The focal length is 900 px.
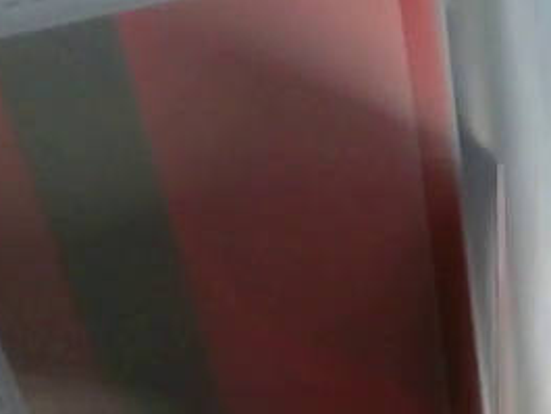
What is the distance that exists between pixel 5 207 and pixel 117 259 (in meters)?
0.011

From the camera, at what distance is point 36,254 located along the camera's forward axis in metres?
0.089

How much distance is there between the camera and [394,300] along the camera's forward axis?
10.9cm

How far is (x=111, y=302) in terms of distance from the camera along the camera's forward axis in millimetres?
93

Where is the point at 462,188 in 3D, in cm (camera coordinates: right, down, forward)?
(2.3, -0.2, 11.1)

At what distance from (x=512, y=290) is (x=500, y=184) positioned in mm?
15

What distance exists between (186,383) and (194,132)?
0.027 metres

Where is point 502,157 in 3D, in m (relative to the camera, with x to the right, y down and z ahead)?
(0.028, -0.006, 0.111)

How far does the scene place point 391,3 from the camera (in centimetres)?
10.1

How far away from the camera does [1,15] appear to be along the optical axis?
8.3cm

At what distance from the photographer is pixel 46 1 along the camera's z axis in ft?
0.277

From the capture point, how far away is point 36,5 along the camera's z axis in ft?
0.276

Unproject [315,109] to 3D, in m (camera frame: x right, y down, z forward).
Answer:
(0.005, -0.010, 0.099)

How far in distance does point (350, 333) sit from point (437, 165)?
2.3 centimetres

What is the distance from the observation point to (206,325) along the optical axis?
9.8 cm

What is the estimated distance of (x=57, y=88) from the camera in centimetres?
8.6

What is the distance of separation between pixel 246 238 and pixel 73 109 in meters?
0.022
